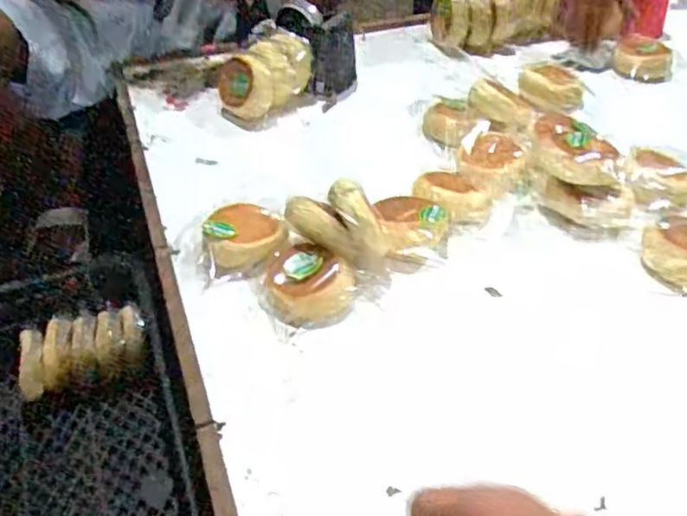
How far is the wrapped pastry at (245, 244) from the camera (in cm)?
70.4
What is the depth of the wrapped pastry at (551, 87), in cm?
94.5
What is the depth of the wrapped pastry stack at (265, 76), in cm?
94.5
